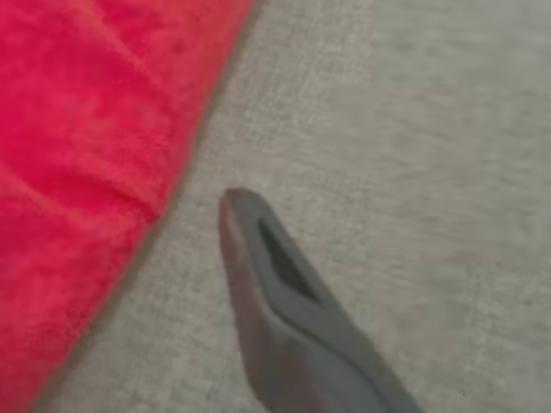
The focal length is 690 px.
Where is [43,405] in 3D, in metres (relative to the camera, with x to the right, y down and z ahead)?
(-0.040, 0.035, 0.119)

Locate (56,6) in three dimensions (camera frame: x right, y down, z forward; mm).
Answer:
(-42, -39, 126)

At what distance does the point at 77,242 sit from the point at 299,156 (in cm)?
5.1

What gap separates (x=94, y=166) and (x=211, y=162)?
0.030 meters

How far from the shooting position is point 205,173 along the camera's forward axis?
0.143 metres

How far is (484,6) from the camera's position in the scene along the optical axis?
0.172 m

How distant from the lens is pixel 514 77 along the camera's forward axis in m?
0.160

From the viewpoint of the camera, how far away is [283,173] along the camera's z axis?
0.474 ft

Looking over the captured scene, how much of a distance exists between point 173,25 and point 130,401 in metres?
0.071

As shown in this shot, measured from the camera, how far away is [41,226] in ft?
0.383

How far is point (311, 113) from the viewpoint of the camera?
0.153 metres

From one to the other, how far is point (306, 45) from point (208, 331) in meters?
0.072

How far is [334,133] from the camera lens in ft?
0.493

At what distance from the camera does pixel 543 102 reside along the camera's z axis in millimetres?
158

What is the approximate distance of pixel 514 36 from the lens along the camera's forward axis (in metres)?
0.167

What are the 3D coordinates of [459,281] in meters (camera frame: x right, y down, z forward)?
(0.032, 0.013, 0.135)

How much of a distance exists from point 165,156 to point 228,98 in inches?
1.14
